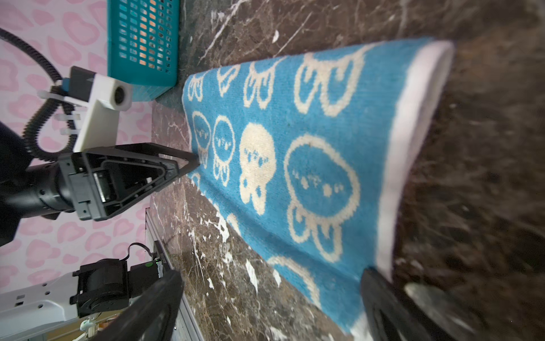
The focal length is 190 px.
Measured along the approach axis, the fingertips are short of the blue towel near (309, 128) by 4 cm.
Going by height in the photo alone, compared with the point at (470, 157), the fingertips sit lower.
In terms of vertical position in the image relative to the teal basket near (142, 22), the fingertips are further down.
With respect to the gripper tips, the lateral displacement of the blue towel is 2 cm to the right.
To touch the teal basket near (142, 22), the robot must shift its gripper 21 cm to the left, 15 cm up and 32 cm forward.
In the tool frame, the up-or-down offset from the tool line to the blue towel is 6 cm up.
